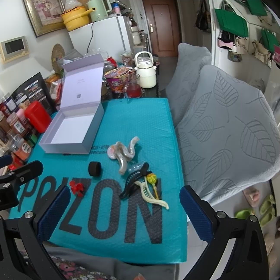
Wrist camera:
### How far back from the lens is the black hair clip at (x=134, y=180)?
32.8 centimeters

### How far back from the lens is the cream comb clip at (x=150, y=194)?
30.1 centimeters

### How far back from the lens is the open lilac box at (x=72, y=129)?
52.1 centimeters

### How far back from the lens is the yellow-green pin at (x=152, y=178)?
32.5 centimeters

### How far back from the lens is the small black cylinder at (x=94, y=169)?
34.2 centimeters

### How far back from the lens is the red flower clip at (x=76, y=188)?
32.4 centimeters

